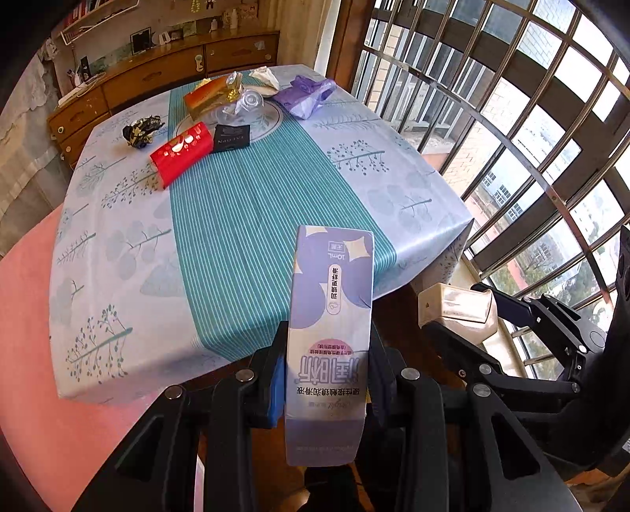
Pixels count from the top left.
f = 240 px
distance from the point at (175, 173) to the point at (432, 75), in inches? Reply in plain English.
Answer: The point at (432, 75) lies at a distance from the point at (175, 173) of about 30.9 in.
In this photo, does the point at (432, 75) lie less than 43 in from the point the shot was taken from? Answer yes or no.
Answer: Yes.
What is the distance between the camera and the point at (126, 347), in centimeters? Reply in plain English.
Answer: Measured from the camera, the point at (126, 347) is 18.1 cm away.
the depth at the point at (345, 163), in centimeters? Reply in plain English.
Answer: The point at (345, 163) has a depth from the camera of 34.0 cm.
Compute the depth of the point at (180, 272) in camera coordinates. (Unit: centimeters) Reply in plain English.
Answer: In this image, the depth of the point at (180, 272) is roughly 22.8 cm.
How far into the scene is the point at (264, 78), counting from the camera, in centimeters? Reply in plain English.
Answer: The distance between the lens and the point at (264, 78) is 35.8 cm.
